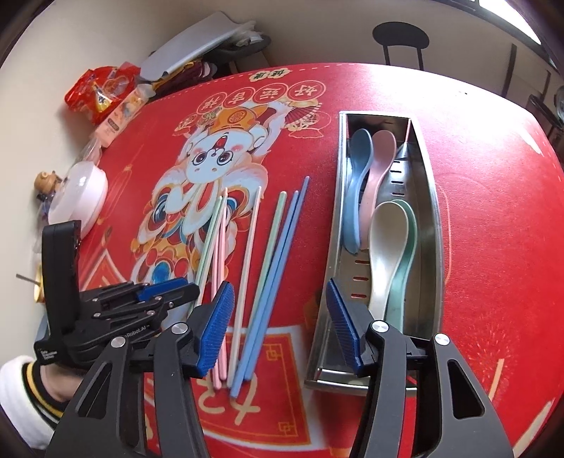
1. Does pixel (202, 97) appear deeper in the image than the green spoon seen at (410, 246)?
Yes.
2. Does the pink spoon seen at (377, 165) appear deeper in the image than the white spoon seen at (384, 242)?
Yes.
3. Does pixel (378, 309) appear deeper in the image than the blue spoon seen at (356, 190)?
No.
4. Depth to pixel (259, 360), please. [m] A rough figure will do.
0.18 m.
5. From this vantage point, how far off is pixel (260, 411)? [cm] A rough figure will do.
16 cm.
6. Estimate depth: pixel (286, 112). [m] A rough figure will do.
0.32 m.
